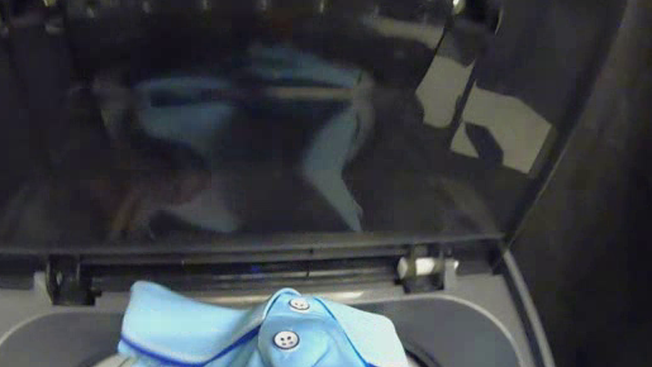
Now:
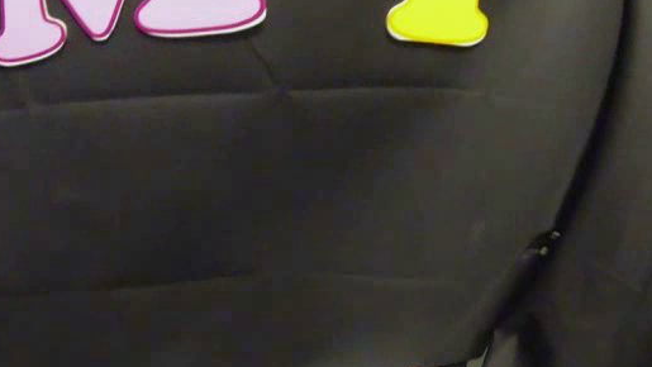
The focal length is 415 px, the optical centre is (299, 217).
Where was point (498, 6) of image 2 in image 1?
out of view
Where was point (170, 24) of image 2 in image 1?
out of view
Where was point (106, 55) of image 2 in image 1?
out of view
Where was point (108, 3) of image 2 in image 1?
out of view
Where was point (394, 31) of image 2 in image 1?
out of view
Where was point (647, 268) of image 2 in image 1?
[599, 108]
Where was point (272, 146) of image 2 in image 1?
out of view
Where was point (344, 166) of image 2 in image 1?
out of view
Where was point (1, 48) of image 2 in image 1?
out of view
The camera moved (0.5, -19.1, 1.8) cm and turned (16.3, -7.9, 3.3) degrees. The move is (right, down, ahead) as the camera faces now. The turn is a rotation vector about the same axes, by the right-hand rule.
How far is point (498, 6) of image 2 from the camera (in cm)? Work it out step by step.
In image 1: out of view, so can't triangulate
Depth ≈ 46.6 cm
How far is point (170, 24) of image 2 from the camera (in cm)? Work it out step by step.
In image 1: out of view, so can't triangulate
Depth ≈ 43.1 cm
